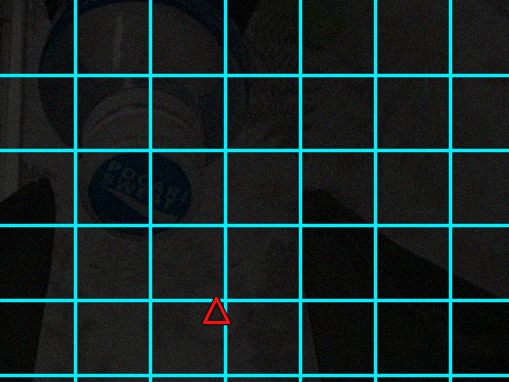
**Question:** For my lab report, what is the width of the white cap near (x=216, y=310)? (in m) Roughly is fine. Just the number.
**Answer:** 0.04

